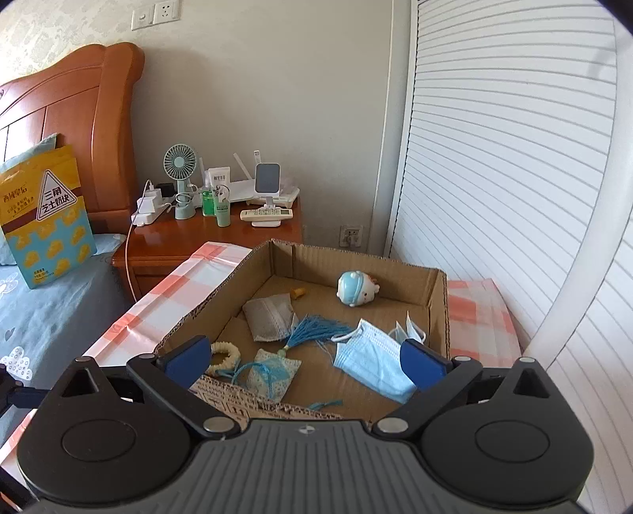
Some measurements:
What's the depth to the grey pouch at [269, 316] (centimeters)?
34.0 centimeters from the camera.
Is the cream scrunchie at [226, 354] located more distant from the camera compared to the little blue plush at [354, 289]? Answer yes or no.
no
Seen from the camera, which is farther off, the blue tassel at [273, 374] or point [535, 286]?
Looks like point [535, 286].
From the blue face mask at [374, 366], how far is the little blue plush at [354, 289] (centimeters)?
My estimate is 12.1 centimeters.
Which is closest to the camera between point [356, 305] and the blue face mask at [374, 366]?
The blue face mask at [374, 366], I think.
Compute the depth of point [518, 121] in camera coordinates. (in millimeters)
About 355 millimeters from the camera.
